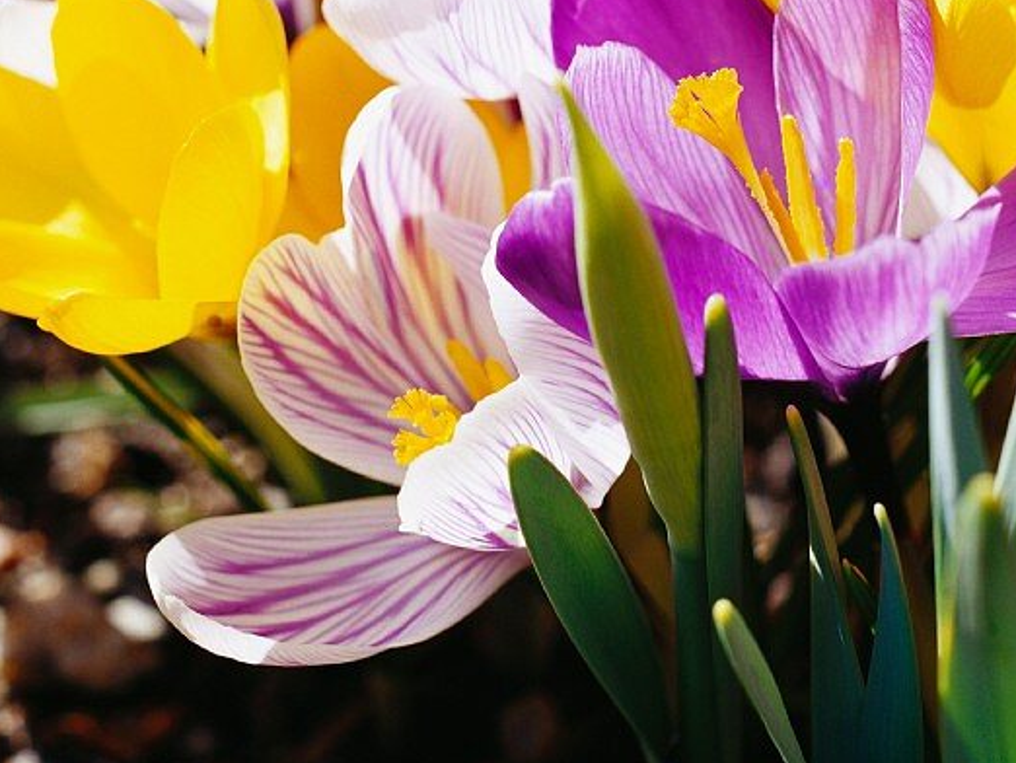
1. I need the width of the pale lilac petal at 320,582. Use meters. Just the number.
0.013
2. Looking at this photo, what's the depth of the magenta crocus flower at 828,152? Use meters. Just the number.
0.273
3. Estimate the distance between the camera and the pale lilac petal at 320,582. Use meters. Just the number.
0.277
4. length the pale lilac petal at 320,582 please
Use meters. Just the number.
0.031
